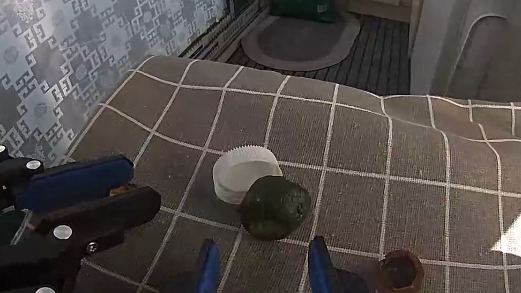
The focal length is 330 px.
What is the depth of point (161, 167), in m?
0.168
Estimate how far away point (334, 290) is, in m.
0.087
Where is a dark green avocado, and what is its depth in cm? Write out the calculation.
Pixel: (277, 204)
Endpoints: (258, 238), (289, 181)
Span in pixels = sqrt((289 - 258)^2 + (238 - 181)^2) = 65 px
Real span: about 2.8 cm
Distance from the camera = focal length * real span / span in pixels = 330 * 2.8 / 65 = 14.2 cm
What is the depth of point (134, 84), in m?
0.192
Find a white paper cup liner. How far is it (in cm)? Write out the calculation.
Pixel: (238, 167)
Endpoints: (215, 190), (271, 152)
Span in pixels = sqrt((271 - 215)^2 + (190 - 152)^2) = 68 px
Real span: about 3.1 cm
Distance from the camera = focal length * real span / span in pixels = 330 * 3.1 / 68 = 15.0 cm
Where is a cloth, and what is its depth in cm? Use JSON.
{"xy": [461, 184], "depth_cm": 14.6}
